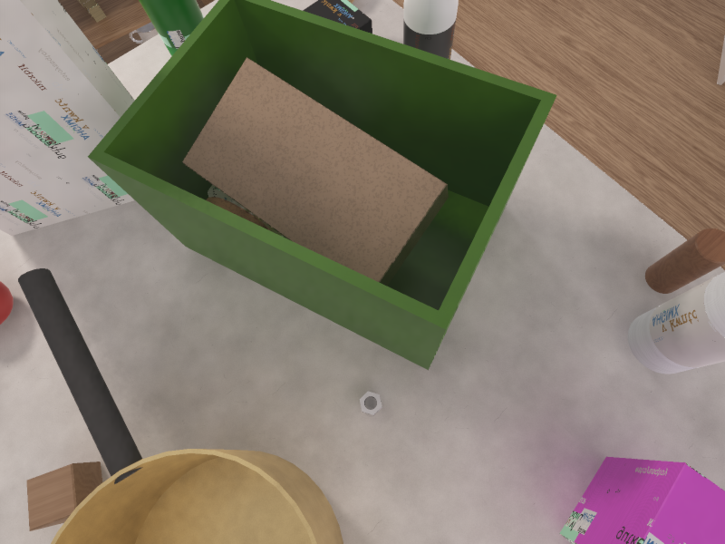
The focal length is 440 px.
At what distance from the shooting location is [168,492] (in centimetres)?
40.8

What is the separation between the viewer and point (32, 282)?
0.337 meters

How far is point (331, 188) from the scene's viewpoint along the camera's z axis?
1.176 ft

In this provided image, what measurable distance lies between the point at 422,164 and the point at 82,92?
0.323 metres

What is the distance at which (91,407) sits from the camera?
12.61 inches

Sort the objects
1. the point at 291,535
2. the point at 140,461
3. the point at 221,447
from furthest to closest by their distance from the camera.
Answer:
the point at 221,447, the point at 291,535, the point at 140,461

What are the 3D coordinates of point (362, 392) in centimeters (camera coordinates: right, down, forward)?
(0.0, 11.6, 43.1)

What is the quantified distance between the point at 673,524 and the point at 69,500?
17.89 inches

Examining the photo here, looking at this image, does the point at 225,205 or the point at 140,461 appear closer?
the point at 140,461

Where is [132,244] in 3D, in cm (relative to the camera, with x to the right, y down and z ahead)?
(-26.3, -3.2, 50.8)

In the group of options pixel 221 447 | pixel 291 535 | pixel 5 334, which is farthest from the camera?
pixel 5 334

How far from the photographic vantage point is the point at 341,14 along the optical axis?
1.713ft

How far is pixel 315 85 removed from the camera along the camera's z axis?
0.450 m

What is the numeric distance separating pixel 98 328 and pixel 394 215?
1.144 feet

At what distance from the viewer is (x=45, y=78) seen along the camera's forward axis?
1.181 feet

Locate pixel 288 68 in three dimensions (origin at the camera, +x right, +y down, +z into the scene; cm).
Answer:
(-7.4, -20.5, 44.7)

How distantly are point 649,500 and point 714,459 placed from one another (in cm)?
15.2

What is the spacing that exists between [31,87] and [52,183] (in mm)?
130

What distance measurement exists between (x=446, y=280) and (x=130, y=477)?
1.063 ft

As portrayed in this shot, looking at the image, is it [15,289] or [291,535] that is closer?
[291,535]

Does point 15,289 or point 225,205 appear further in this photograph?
point 15,289

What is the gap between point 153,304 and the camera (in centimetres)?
47.9

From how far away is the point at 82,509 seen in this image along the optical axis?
307 mm
